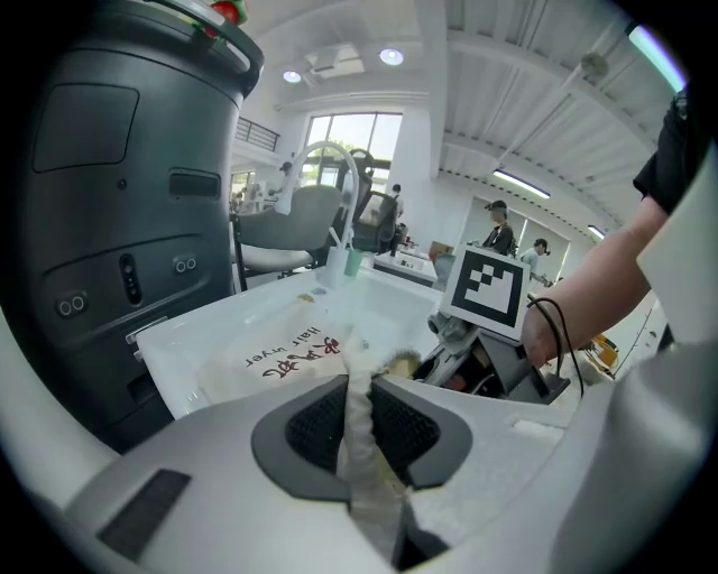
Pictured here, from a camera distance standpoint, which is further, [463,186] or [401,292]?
[463,186]

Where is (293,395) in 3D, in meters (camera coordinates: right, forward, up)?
(-0.033, 0.075, -0.055)

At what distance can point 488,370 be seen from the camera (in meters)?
0.108

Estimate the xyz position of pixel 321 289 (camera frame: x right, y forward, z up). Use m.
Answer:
(-0.098, 0.458, -0.005)

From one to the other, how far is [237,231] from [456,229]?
498.0 centimetres

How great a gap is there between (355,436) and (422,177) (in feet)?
17.460

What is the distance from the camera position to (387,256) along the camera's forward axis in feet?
4.182

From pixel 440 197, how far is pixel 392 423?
205.22 inches

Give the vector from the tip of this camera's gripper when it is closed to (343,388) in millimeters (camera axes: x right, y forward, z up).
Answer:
(-16, -15, -8)

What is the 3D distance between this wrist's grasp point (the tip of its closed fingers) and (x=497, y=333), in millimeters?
93

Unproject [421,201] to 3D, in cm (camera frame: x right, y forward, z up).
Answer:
(176.7, 424.1, 241.4)

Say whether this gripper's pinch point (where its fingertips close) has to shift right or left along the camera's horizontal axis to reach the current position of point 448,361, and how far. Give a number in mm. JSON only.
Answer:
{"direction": "right", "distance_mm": 65}

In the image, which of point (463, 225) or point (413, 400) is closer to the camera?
point (413, 400)

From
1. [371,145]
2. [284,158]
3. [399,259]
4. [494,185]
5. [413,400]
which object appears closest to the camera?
[413,400]

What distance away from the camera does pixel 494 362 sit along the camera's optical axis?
0.091m

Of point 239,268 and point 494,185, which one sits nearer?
point 239,268

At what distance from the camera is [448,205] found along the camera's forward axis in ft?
13.256

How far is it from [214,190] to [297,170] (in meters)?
0.205

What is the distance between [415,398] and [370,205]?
1783mm

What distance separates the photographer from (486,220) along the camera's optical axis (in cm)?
384.9

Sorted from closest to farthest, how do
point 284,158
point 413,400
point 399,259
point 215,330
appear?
point 413,400 < point 215,330 < point 399,259 < point 284,158

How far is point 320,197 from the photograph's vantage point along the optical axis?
0.600 meters

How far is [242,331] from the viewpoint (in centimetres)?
22.9

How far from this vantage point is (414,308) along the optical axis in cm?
59.6

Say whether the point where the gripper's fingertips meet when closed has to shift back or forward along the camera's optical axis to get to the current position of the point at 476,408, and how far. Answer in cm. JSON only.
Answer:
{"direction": "back", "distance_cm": 5.3}

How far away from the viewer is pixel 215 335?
199 mm
